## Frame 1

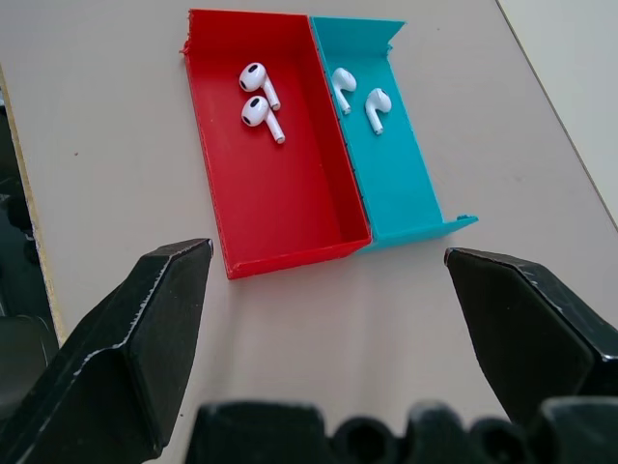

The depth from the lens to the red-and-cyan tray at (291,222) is 9 inches.
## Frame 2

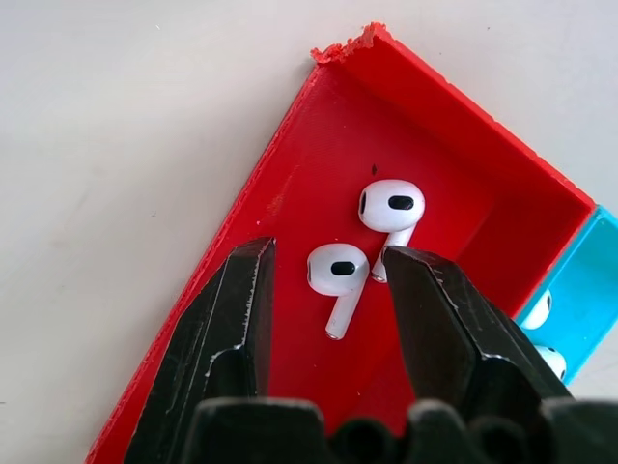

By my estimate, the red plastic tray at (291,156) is 4 inches from the camera.
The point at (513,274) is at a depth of 4 inches.
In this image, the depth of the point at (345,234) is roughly 5 inches.
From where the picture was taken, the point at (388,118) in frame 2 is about 4 inches away.
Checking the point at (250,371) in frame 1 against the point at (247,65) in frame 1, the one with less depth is the point at (250,371) in frame 1.
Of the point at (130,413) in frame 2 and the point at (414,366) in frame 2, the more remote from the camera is the point at (130,413) in frame 2.
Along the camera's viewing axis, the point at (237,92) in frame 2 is 4 inches out.
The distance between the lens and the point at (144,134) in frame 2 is 4 inches.
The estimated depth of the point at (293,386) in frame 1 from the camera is 8 inches.
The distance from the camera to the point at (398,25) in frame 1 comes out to 10 inches.
